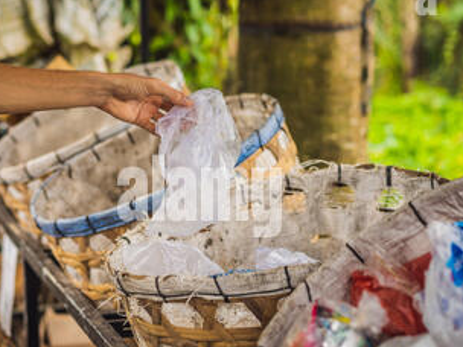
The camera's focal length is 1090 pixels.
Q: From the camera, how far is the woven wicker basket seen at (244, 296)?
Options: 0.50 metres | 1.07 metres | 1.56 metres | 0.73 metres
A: 1.56 metres
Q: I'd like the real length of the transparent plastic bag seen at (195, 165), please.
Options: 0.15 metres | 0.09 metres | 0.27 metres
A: 0.27 metres
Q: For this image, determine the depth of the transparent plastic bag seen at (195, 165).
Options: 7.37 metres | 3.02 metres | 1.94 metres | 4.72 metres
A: 1.94 metres
